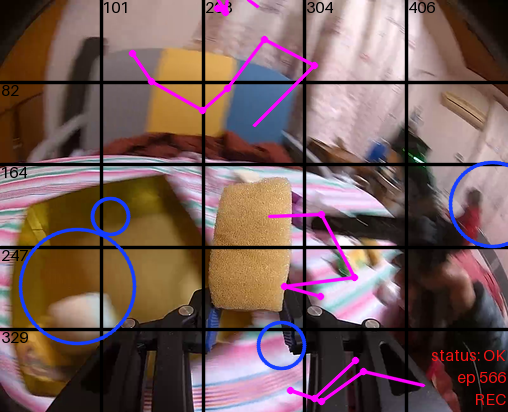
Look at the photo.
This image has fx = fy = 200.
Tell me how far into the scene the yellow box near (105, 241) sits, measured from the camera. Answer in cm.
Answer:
22.4
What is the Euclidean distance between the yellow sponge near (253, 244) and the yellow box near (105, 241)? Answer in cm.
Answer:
26.1
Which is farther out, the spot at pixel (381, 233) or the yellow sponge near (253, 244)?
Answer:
spot at pixel (381, 233)
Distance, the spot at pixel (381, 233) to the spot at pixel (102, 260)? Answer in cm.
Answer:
32.4
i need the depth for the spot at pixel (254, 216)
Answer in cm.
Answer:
8.6
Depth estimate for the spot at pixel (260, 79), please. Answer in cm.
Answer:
90.5
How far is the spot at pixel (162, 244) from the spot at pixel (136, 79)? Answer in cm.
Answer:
88.7
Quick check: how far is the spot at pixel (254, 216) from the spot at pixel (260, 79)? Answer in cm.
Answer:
107.6
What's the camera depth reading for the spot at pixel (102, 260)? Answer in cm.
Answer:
20.0
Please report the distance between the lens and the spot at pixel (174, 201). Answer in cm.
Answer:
30.1
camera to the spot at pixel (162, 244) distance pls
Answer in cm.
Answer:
26.0
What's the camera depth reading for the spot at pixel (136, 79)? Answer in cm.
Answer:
66.5
